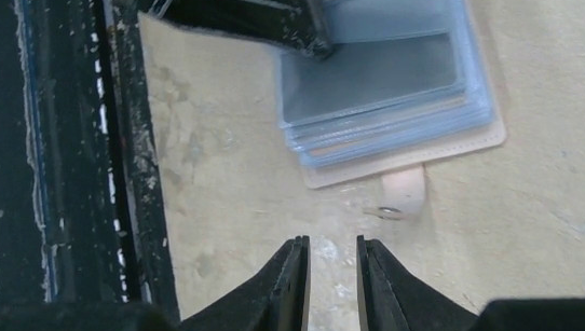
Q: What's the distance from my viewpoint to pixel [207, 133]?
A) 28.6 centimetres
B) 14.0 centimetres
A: A)
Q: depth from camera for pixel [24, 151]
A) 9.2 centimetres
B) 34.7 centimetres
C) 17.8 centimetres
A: B)
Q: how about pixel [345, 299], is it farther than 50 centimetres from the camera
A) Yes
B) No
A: B)
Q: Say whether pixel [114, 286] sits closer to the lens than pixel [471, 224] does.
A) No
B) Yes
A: A)
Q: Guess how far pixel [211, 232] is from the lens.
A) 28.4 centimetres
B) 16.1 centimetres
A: A)
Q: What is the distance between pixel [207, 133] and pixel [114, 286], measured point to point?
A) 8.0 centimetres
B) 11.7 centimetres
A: B)
